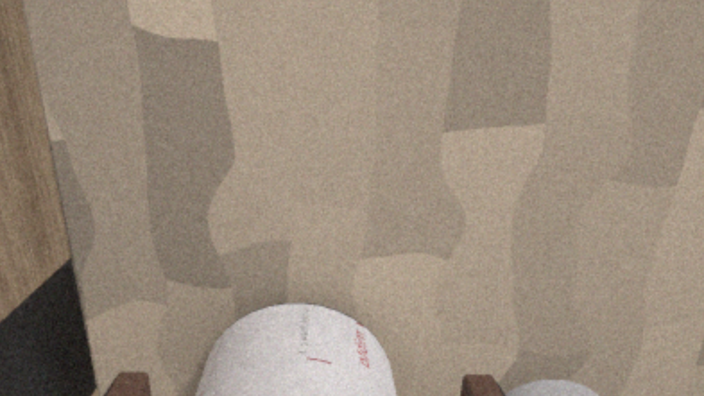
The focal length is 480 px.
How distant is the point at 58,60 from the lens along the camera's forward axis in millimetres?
148

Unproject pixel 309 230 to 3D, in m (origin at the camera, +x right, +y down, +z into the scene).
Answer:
(-0.017, 0.012, 0.174)

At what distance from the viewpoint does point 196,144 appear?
0.160 m

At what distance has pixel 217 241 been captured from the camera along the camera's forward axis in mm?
172

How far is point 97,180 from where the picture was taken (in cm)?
16.2

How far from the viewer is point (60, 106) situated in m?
0.153

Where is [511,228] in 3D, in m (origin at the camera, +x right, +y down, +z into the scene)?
(0.055, 0.011, 0.179)

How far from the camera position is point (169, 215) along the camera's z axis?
16.8 cm

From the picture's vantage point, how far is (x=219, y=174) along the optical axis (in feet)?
0.539

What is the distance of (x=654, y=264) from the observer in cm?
18.7

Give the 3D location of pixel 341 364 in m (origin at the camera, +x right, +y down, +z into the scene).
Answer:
(-0.004, 0.052, 0.151)

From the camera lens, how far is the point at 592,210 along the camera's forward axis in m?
0.178
